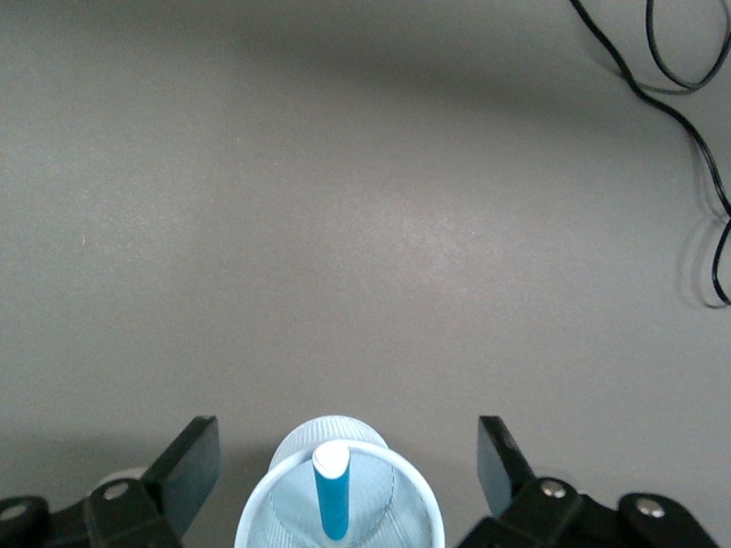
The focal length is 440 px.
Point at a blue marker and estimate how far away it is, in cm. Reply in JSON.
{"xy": [331, 457], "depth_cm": 17.6}
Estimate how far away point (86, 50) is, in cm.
29.9
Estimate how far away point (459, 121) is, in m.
0.328
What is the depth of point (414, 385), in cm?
29.7
